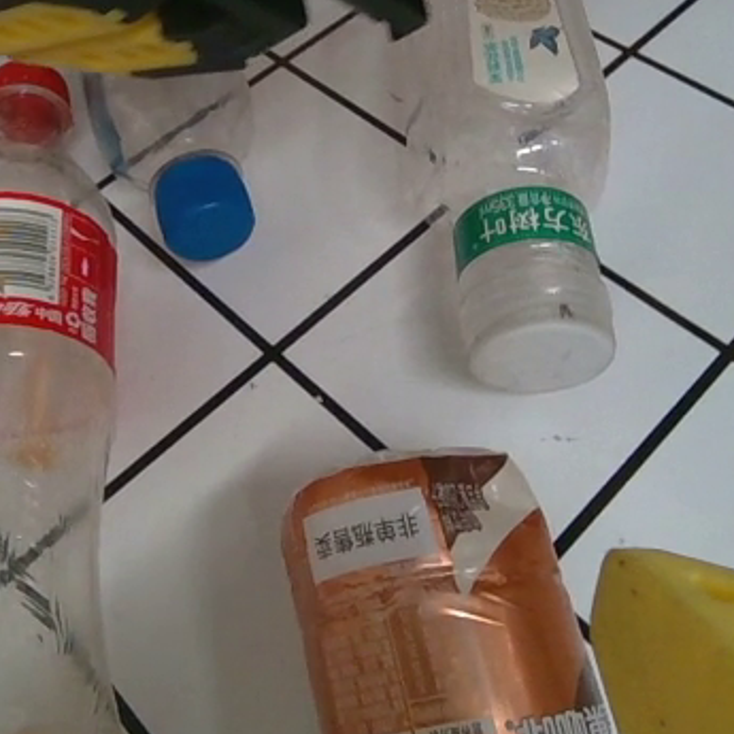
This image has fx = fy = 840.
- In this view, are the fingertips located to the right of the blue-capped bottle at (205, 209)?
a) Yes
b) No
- a)
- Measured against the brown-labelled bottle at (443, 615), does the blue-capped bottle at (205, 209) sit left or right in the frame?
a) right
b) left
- b)
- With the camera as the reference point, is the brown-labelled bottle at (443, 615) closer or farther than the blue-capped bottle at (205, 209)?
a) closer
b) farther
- a)
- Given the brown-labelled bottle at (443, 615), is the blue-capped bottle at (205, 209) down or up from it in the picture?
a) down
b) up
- b)
